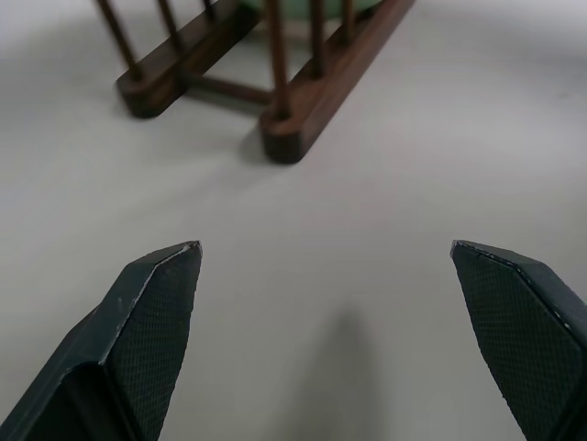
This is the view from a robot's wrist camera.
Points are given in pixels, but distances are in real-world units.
Straight-line distance, pixel [338, 79] to pixel [141, 341]: 0.171 m.
In this photo, of pixel [338, 79] and pixel [141, 341], the more distant one is pixel [338, 79].
Subtracting the depth of pixel [366, 99] from that of pixel [234, 45] gives 0.046 m.
Measured from the camera, pixel [161, 335] is 0.074 m away.
